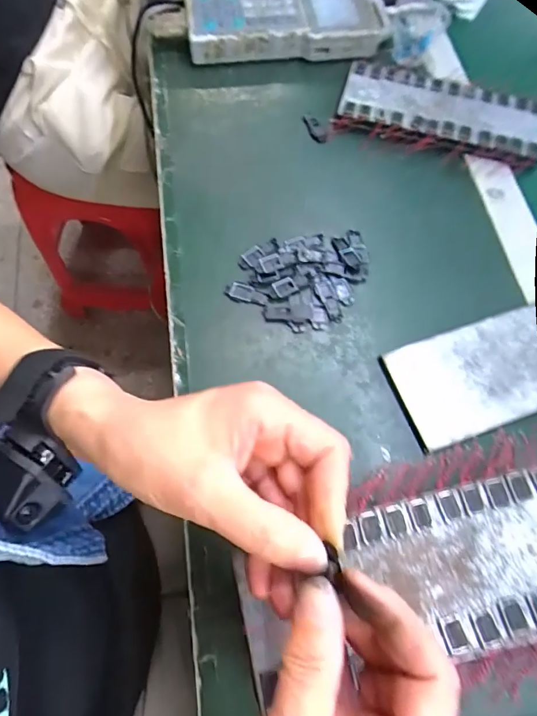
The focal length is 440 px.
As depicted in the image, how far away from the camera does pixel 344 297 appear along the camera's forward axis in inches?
14.54

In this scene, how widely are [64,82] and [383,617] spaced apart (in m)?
0.723

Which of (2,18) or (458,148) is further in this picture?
(2,18)

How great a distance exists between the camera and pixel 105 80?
24.99 inches

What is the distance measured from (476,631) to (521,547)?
55 mm

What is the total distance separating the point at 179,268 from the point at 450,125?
30.0 centimetres

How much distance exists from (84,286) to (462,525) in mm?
933

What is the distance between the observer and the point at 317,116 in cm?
44.0

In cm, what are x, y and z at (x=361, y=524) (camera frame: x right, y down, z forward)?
(5.4, 9.6, 26.1)

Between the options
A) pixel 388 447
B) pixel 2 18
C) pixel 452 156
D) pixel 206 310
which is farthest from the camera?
pixel 2 18

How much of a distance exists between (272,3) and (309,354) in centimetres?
41.0

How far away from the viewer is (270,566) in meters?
0.202

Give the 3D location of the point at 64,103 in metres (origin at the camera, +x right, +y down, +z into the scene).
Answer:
(-0.283, -0.354, 0.600)

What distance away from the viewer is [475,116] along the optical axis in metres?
0.436

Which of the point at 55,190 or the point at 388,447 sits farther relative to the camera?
the point at 55,190

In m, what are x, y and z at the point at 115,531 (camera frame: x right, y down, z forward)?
(-0.129, 0.145, 0.375)

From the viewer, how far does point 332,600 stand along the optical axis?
0.568 feet

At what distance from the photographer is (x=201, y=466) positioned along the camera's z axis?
0.192m

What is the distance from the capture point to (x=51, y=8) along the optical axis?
564 mm

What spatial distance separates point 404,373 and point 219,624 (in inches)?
8.57

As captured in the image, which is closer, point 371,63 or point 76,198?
point 371,63

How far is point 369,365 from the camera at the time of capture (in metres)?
0.351

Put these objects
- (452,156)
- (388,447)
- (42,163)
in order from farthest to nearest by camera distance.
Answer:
1. (42,163)
2. (452,156)
3. (388,447)
